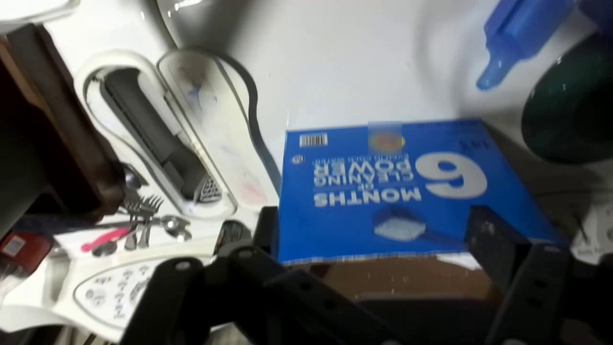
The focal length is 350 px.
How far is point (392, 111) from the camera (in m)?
0.51
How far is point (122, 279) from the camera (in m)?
0.69
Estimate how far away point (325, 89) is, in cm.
48.3
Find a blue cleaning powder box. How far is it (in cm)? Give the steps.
Pixel: (386, 181)
Opposite edges: (280, 196), (519, 181)
Size in pixels = √((519 - 280)² + (196 - 181)²) = 239 px
Real size ≈ 27.4 cm
Distance = focal length × real size / size in pixels = 350 × 27.4 / 239 = 40.1 cm
